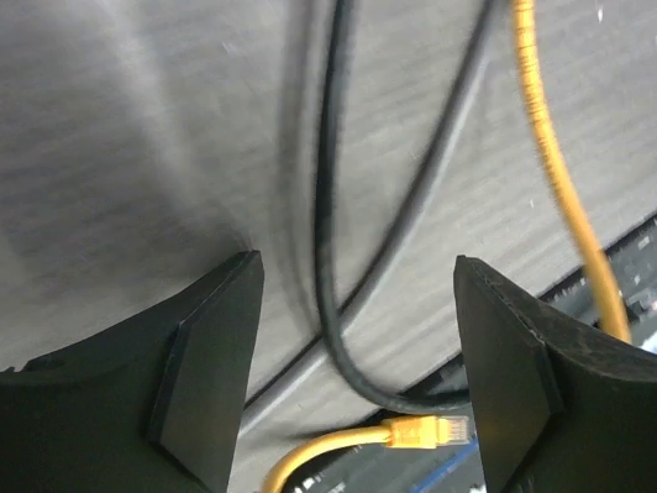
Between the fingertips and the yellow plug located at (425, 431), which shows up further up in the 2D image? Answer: the fingertips
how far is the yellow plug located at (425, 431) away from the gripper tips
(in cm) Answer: 11.6
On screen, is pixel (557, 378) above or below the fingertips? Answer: below
